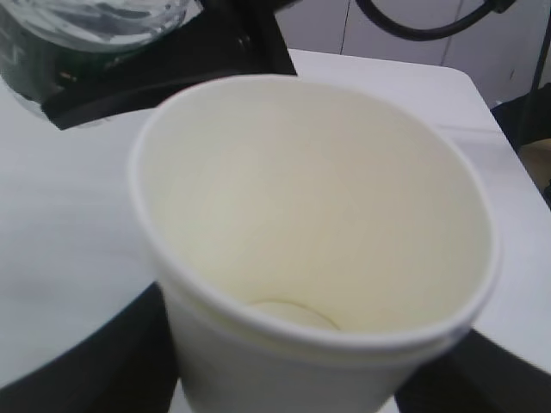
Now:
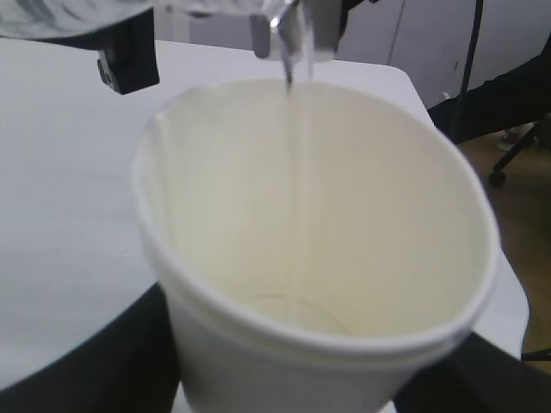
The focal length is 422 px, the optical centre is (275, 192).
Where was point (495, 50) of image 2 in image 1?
out of view
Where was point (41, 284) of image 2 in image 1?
[116, 260]
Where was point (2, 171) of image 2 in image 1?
[77, 156]
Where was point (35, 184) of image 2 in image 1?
[108, 169]
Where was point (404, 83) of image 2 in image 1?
[463, 84]
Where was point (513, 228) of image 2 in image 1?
out of view
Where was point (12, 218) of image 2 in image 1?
[88, 199]
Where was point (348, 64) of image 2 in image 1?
[406, 65]
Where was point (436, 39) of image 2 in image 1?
[491, 44]
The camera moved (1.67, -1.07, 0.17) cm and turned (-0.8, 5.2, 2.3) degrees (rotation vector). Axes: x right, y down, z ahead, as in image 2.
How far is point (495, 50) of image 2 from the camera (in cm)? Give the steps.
In image 1: out of view, so can't triangulate
Depth: about 165.0 cm
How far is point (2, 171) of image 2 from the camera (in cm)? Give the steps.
In image 1: (77, 156)
Lens distortion: small
Without the rotation = (77, 156) rotated by (0.8, -5.2, -2.3) degrees = (26, 157)
Parallax in x = 26 - 2 = 24 px
Pixels from centre = 26 - 275 = -249 px
Depth = (focal length * move right - pixels from centre * move ahead) / parallax = (422 * 1.67 - (-249) * 0.17) / 24 = (704.74 - (-42.33)) / 24 = 747.07 / 24 = 31.1 cm
